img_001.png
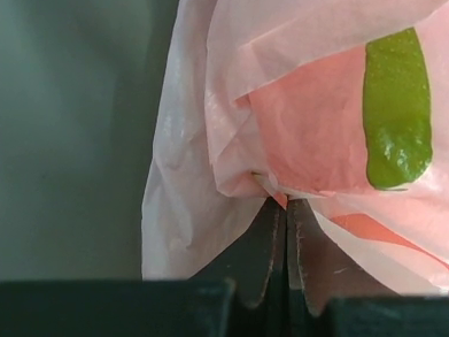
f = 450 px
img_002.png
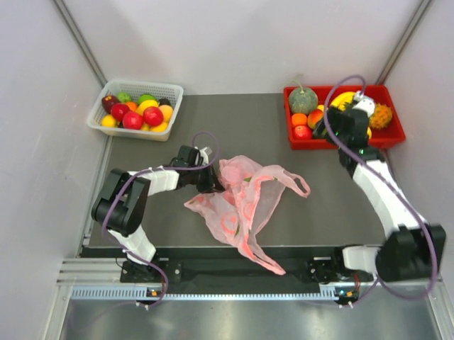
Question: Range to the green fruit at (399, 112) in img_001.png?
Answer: 15.2 centimetres or so.

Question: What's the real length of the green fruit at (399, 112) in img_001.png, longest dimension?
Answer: Roughly 5.2 centimetres at its longest.

